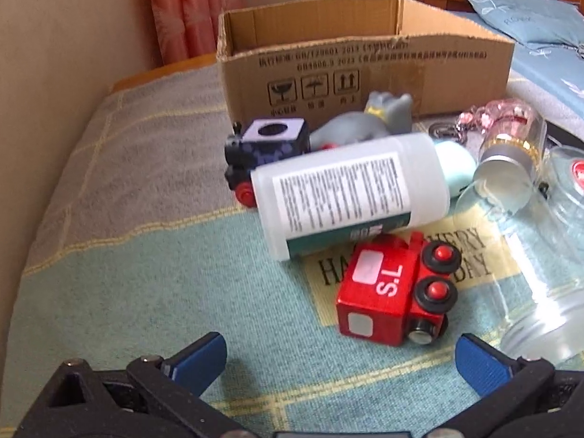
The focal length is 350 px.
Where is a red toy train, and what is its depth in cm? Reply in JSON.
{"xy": [396, 292], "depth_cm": 14.4}
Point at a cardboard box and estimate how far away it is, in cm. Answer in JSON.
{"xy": [312, 60], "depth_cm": 21.9}
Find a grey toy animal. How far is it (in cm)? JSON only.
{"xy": [386, 115], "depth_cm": 22.3}
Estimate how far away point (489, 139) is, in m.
0.21
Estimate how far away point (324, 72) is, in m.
0.23
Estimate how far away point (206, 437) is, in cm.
6.0
